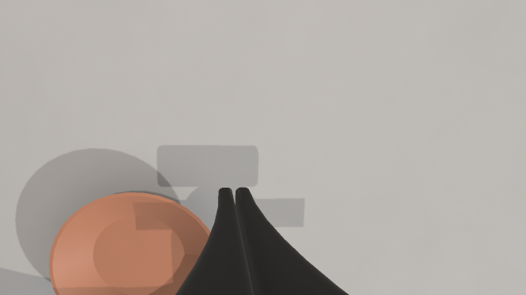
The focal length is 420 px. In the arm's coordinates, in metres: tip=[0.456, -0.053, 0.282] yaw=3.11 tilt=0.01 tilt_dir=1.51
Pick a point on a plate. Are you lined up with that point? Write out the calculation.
Plate: pixel (126, 246)
Going straight down, the gripper lands at: (209, 67)
Gap right in the picture ≈ -0.072 m
Gap up in the picture ≈ -0.157 m
Picture right, in the arm's axes = (cos(yaw), sin(yaw)) = (cos(3.11), sin(3.11)) = (-1.000, 0.032)
Picture up, in the arm's axes = (-sin(yaw), cos(yaw)) = (-0.032, -1.000)
Move = gap right × picture right + gap up × picture up = -0.072 × (-1.000, 0.032) + (-0.157) × (-0.032, -1.000) = (0.077, 0.155) m
New position = tip + move = (0.456, -0.053) + (0.077, 0.155) = (0.533, 0.102) m
Distance to move = √(0.077² + 0.155²) = 0.173 m
Lined up (within 0.02 m)? 0.173 ≥ 0.02, so no
